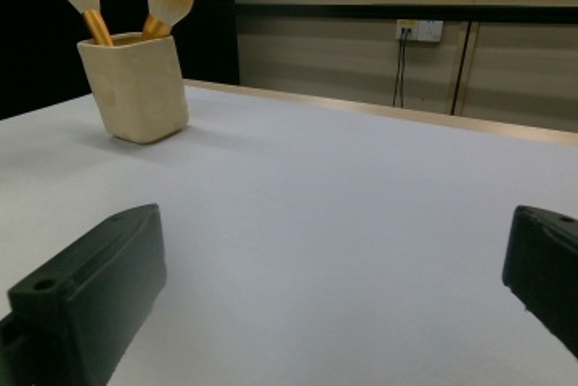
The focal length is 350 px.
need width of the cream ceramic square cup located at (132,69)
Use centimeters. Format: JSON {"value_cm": 9.6}
